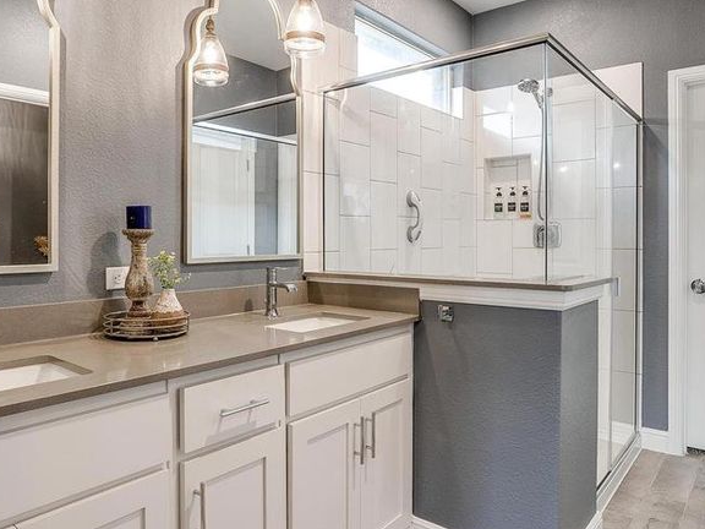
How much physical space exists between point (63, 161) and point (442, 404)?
1.59 metres

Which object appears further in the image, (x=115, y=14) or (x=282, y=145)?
(x=282, y=145)

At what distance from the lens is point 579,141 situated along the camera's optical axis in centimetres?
265

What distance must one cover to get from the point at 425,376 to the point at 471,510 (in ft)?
1.64

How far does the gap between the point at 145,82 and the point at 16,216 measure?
0.65 metres

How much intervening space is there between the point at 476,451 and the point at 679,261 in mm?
1953

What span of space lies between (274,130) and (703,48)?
2516mm

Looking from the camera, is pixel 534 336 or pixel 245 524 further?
pixel 534 336

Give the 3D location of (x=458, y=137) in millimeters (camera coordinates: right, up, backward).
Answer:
(625, 761, -3235)

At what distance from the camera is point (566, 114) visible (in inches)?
95.4

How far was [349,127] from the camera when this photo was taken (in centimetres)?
262

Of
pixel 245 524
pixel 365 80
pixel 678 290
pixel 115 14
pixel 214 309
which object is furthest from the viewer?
pixel 678 290

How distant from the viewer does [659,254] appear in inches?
128

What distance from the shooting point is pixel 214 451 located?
1.39m

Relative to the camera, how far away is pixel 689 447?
326cm

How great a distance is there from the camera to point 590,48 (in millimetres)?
3476

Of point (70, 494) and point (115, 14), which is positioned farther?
point (115, 14)

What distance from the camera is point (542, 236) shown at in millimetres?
2346

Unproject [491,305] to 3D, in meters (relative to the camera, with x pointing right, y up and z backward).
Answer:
(0.49, -0.14, -1.98)

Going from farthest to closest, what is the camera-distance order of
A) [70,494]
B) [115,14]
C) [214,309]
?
[214,309]
[115,14]
[70,494]

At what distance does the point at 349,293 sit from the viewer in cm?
236

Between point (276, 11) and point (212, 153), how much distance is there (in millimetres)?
751

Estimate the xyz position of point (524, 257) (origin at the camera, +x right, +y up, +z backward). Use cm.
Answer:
(73, 3, -235)
